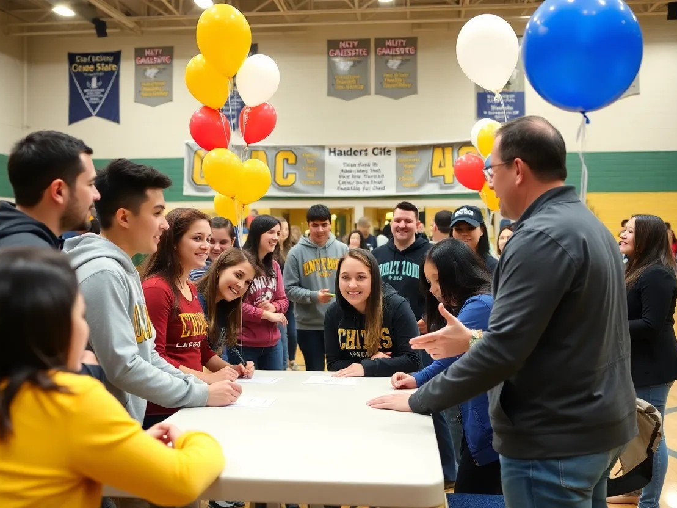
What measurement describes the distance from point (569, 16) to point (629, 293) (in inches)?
51.8

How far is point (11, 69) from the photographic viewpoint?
431 inches

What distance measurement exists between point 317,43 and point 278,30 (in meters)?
0.83

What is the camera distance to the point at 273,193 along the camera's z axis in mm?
10428

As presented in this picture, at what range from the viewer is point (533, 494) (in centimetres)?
133

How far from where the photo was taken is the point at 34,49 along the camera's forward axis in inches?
443

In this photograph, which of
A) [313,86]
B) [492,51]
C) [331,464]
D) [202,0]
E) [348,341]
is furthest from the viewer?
[313,86]

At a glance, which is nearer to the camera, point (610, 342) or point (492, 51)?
point (610, 342)

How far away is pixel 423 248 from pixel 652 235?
1.61 m

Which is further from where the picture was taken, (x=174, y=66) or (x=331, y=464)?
(x=174, y=66)

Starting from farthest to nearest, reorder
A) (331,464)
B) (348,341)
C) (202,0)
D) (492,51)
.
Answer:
(202,0) > (492,51) > (348,341) > (331,464)

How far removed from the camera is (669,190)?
10.2m

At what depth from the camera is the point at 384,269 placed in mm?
3952

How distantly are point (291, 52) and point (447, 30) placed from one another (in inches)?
121

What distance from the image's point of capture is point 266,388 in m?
2.03

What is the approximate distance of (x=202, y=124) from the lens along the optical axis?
4088 millimetres

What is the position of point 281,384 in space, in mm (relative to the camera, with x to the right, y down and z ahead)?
(-224, 510, 2097)

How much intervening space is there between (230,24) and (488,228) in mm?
2988

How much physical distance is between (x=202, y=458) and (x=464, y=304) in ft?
4.11

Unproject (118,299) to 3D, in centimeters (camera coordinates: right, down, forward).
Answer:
(-61, 13, 150)

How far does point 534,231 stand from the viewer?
1.30 m

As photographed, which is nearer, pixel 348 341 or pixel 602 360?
pixel 602 360

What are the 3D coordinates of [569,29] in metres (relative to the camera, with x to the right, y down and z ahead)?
(0.94, -0.92, 2.19)
